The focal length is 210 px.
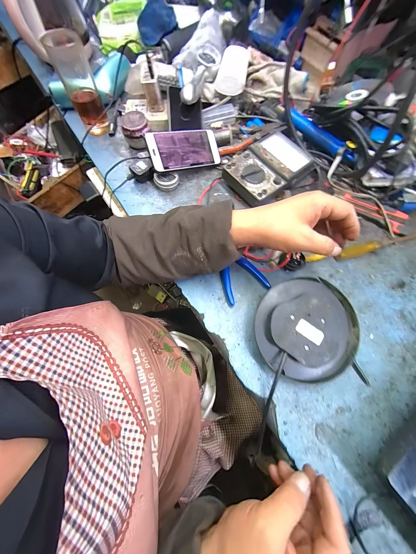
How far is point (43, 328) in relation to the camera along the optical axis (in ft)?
0.60

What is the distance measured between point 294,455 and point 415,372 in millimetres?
233

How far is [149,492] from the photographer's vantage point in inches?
8.27

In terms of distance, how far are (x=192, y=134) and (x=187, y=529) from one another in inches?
24.53

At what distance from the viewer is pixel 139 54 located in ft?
1.88

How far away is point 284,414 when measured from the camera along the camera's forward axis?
0.30m

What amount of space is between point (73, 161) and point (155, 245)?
540mm

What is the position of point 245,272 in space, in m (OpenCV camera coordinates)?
(0.070, -0.009, 0.378)

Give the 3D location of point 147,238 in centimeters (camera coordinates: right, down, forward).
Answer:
(-8.7, -5.5, 29.4)

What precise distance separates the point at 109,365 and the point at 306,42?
33.26 inches

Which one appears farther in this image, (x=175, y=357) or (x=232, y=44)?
(x=232, y=44)

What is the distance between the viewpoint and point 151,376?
0.29m

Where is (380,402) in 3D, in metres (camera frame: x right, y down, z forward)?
(0.259, 0.188, 0.307)

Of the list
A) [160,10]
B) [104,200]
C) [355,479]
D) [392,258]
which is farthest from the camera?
[160,10]

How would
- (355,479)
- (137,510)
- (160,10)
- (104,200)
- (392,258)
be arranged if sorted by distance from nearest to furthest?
1. (137,510)
2. (355,479)
3. (392,258)
4. (104,200)
5. (160,10)

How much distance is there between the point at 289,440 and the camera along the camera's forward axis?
286 mm

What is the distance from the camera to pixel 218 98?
0.51 meters

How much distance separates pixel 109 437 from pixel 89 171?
21.17 inches

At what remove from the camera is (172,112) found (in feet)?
1.57

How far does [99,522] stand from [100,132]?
0.67 meters

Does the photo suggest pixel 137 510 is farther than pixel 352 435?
No

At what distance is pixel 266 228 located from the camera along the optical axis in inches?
10.06

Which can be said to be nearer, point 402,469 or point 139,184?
point 402,469
